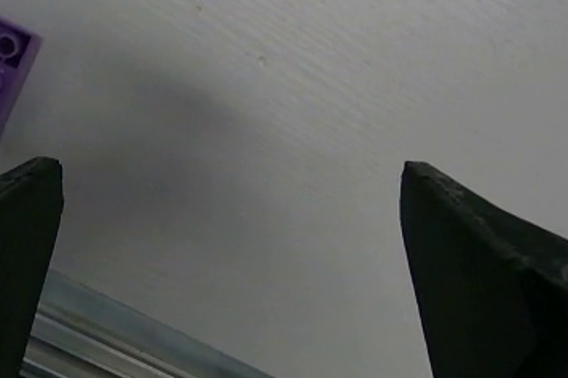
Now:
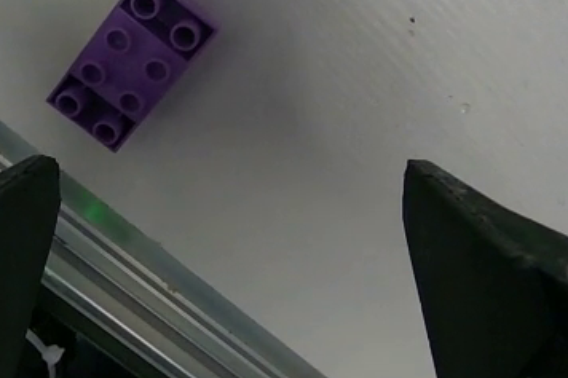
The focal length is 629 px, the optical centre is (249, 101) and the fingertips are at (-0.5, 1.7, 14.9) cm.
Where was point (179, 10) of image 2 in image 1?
out of view
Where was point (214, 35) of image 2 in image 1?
[32, 41]
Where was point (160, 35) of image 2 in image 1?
out of view
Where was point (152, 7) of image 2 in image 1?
out of view
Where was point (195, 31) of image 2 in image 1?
[14, 39]
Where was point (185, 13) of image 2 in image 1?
[2, 27]
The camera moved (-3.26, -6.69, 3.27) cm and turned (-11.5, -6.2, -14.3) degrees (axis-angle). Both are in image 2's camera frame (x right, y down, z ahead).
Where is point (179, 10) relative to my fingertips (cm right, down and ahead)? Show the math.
In image 1: out of view, so can't triangulate
Estimated depth ~ 20.6 cm
Right of the camera = (x - centre x) * depth / focal length = (179 - 249) * 20.6 / 629 = -2.3 cm
Down from the camera = (y - centre y) * depth / focal length = (10 - 101) * 20.6 / 629 = -3.0 cm
Offset = (right, down, depth) - fingertips = (-2.3, -3.0, 20.6) - (-0.5, 1.7, 14.9) = (-1.8, -4.7, 5.7) cm
Between the fingers? no
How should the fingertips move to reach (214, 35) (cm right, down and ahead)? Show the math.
In image 1: (32, 41)
Lens distortion: small
Corrected for the turn = (32, 41) rotated by (11.5, 6.2, 14.3) degrees = (134, -131)
Shift in y = -131 - 35 = -166 px
Pixels from centre = -131 - 101 = -232 px
Depth = (focal length * move down - pixels from centre * move ahead) / shift = (629 * (-6.69) - (-232) * 3.27) / (-166) = (-4208.01 - (-758.64)) / (-166) = -3449.37 / (-166) = 20.8 cm
Right of the camera = (x - centre x) * depth / focal length = (214 - 249) * 20.8 / 629 = -1.2 cm
Down from the camera = (y - centre y) * depth / focal length = (35 - 101) * 20.8 / 629 = -2.2 cm
Offset = (right, down, depth) - fingertips = (-1.2, -2.2, 20.8) - (-0.5, 1.7, 14.9) = (-0.7, -3.9, 5.9) cm
Between the fingers? no
